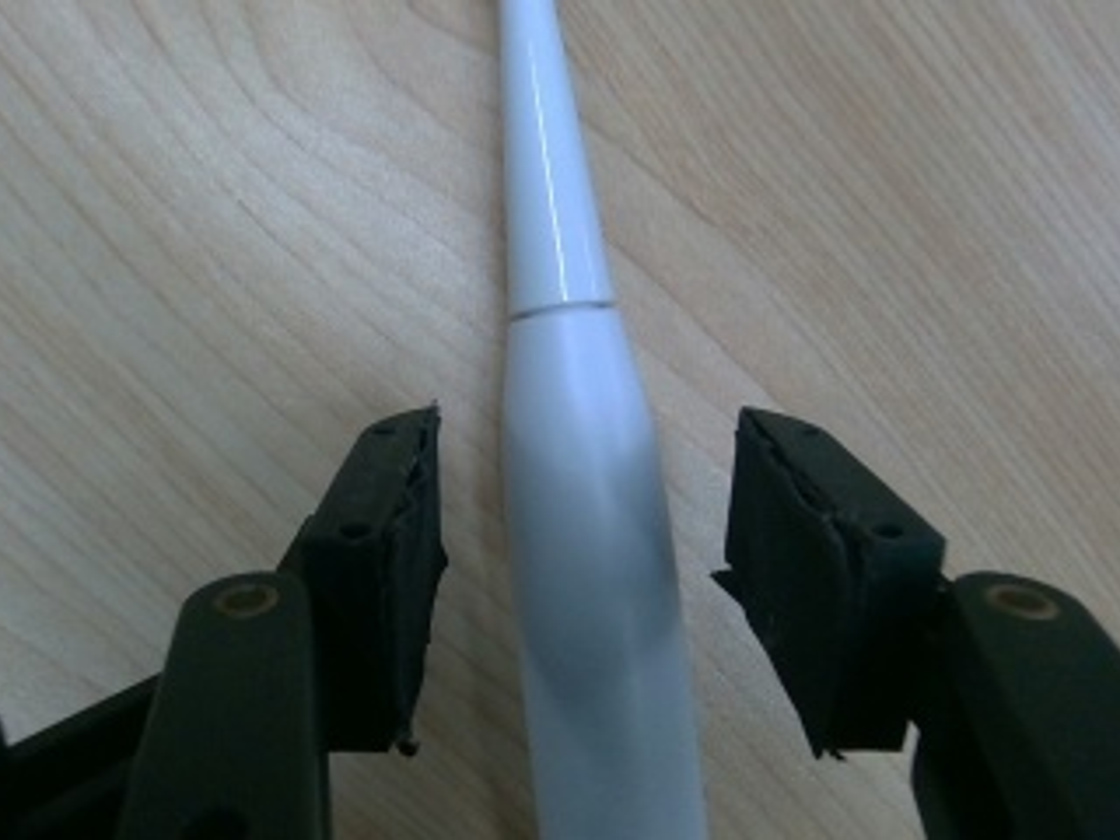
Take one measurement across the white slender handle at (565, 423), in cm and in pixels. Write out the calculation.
Physical size ≈ 1.8 cm
Opposite edges: (505, 430), (648, 415)
Apparent size = √((648 − 505)² + (430 − 415)²) = 144 px
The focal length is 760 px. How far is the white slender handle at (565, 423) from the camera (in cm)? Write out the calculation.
Depth = focal length × physical size ÷ apparent size = 760 × 1.8 ÷ 144 = 9.5 cm
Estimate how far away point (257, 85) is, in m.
0.118
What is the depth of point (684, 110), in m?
0.127
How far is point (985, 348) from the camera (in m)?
0.136
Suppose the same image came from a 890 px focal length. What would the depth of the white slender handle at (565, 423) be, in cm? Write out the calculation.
Depth = focal length × physical size ÷ apparent size = 890 × 1.8 ÷ 144 = 11.1 cm
